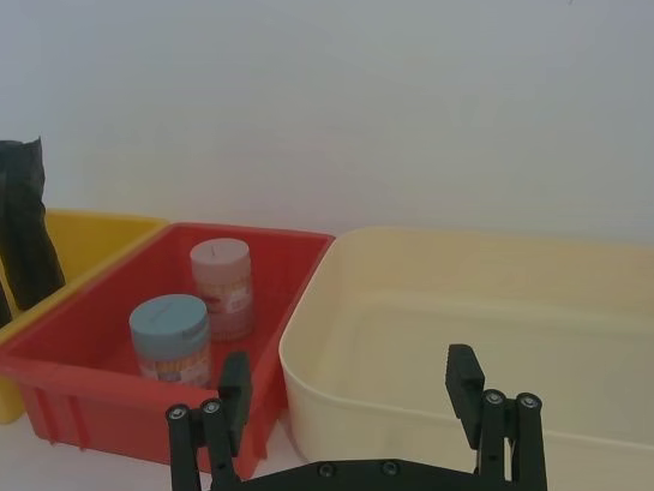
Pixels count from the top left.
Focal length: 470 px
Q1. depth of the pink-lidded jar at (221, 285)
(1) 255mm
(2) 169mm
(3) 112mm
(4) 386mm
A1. (4)

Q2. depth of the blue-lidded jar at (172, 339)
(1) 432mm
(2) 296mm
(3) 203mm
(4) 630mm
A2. (2)

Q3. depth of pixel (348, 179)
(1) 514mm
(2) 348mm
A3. (1)

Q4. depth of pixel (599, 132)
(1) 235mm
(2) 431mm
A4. (2)

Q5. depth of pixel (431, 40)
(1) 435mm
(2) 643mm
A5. (1)

